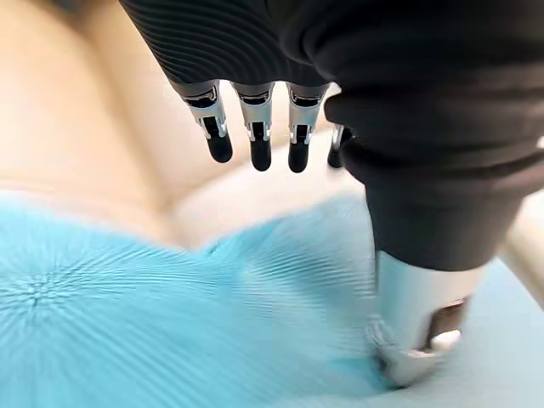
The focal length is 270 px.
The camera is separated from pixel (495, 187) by 0.060 meters.
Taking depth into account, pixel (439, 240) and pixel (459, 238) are 0.005 meters apart.
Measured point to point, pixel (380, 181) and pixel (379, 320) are 0.095 meters apart.
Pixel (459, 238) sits 0.072 meters from the camera.
